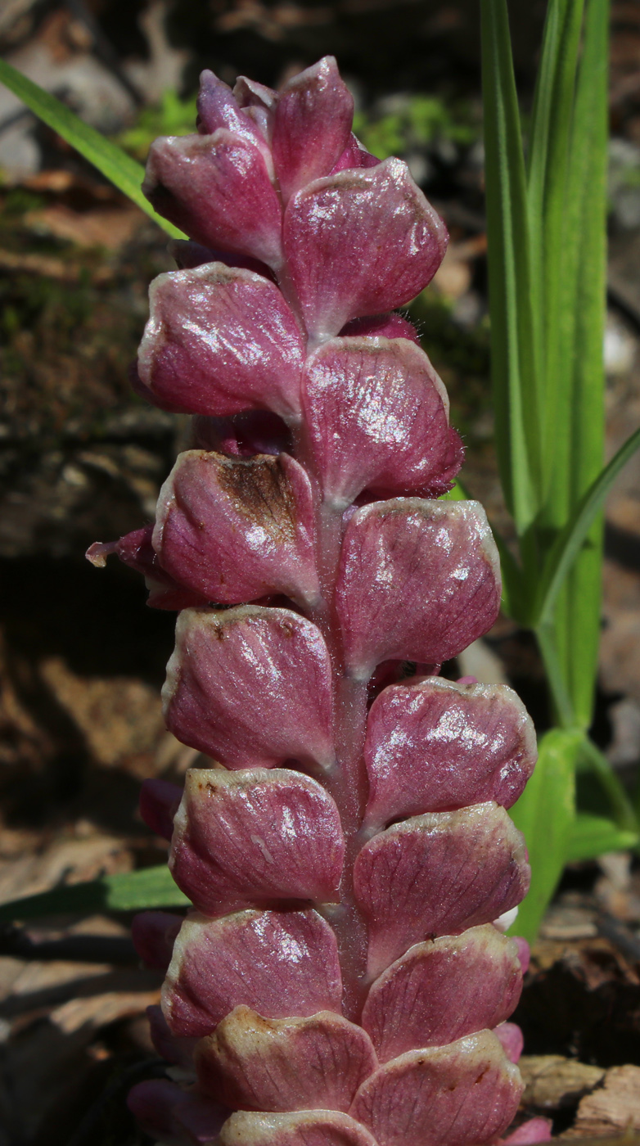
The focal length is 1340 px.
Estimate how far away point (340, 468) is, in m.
0.090
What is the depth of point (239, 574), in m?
0.089
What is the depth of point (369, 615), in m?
0.090
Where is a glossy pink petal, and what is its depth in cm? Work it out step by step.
Pixel: (250, 968)
Edge pixels: (163, 987), (336, 953)
Span in the image = √((336 - 163)² + (987 - 953)²) = 176 px
Actual span ≈ 1.2 cm
Distance = focal length × actual span / span in the image = 1340 × 1.2 / 176 = 9.1 cm
